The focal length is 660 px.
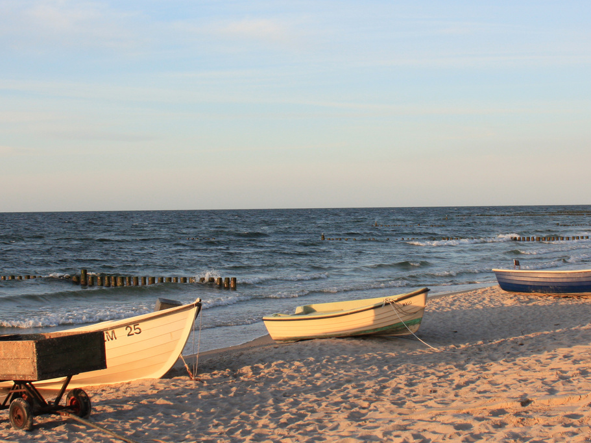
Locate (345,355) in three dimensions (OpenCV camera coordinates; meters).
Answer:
(0.93, 2.49, 12.30)

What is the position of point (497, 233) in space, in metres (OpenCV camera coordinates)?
(21.03, 1.23, 68.70)

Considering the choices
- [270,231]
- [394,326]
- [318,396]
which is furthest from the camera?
[270,231]

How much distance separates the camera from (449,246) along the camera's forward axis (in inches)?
1987

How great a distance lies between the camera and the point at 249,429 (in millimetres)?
8037

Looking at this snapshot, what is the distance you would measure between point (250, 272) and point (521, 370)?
2488 cm

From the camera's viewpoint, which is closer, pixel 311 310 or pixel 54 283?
pixel 311 310

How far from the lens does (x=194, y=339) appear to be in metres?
16.2

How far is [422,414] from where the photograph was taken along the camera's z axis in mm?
8046

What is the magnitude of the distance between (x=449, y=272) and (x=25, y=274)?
21.0 metres

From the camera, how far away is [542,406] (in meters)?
7.83

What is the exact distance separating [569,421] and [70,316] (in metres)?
16.3

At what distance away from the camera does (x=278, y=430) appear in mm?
7891

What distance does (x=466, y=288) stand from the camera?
2469cm

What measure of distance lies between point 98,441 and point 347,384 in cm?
389

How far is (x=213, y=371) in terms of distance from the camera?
11.4m

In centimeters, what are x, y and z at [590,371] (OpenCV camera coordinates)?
(433, 220, 971)

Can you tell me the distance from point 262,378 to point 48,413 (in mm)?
3467

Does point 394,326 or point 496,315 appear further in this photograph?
point 496,315

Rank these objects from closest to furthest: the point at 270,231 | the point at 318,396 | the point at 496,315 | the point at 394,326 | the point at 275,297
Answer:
the point at 318,396
the point at 394,326
the point at 496,315
the point at 275,297
the point at 270,231

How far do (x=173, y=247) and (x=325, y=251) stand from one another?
12.9 m

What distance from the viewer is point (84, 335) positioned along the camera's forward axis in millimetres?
8313

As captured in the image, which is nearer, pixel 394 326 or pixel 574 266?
pixel 394 326
